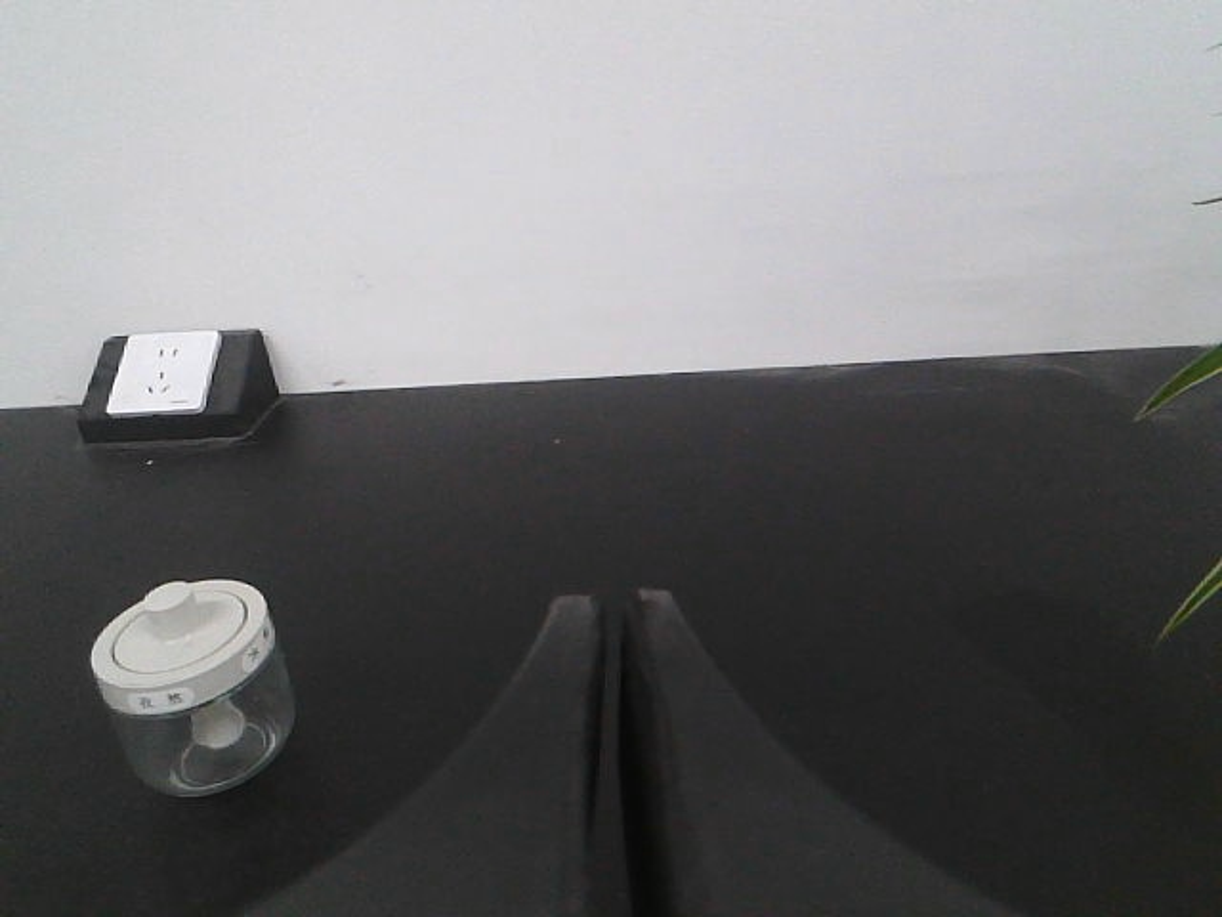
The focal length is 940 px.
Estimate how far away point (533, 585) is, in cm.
61.0
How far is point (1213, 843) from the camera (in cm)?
40.7
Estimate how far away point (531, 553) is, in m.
0.644
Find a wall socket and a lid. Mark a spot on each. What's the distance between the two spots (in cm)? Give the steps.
Wall socket: at (163, 377), depth ≈ 85.1 cm
Lid: at (193, 640), depth ≈ 44.8 cm
Offset across the image ≈ 25.1 cm
Depth offset = 85.1 - 44.8 = 40.3 cm
Distance = √(offset across the image² + depth offset²) = √(25.1² + 40.3²) = 47.5 cm
